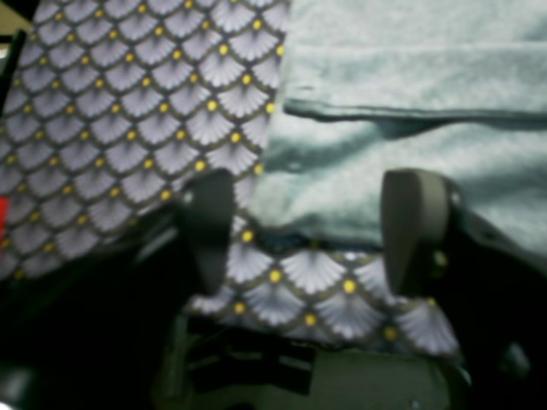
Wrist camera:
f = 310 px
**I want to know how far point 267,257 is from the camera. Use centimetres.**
Approx. 17.2 centimetres.

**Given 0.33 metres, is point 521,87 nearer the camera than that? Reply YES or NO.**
YES.

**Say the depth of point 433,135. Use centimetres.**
Approx. 14.4 centimetres.

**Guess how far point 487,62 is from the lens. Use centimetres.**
Approx. 14.1 centimetres.

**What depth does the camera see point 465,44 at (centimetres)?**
Approx. 14.5 centimetres.

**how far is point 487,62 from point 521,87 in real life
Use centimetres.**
Approx. 2.0 centimetres.

